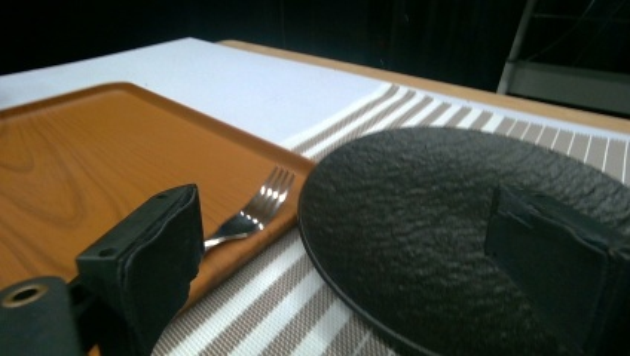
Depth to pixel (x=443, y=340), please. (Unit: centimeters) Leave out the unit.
13.2

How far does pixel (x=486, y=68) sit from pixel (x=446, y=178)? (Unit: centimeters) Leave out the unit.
164.3

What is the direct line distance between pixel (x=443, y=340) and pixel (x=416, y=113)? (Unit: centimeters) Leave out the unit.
27.5

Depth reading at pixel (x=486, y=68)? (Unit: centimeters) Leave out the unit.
159.2

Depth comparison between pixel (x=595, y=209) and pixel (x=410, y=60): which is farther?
pixel (x=410, y=60)

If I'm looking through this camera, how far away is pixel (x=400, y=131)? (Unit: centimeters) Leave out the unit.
27.9

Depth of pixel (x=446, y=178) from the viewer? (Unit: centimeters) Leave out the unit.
23.8

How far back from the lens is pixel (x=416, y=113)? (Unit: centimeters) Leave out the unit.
36.1

